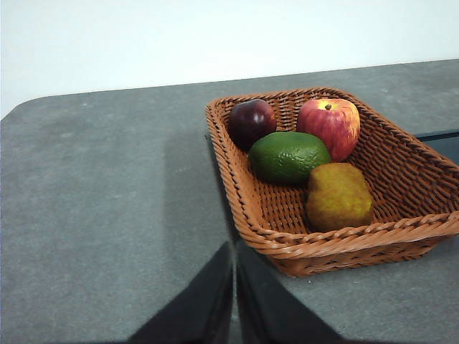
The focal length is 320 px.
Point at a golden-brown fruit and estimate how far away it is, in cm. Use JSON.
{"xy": [338, 197], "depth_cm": 25.9}
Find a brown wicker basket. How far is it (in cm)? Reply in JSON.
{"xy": [401, 161], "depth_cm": 32.1}
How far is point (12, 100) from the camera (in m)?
0.647
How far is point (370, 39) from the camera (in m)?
0.733
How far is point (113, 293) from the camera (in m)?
0.253
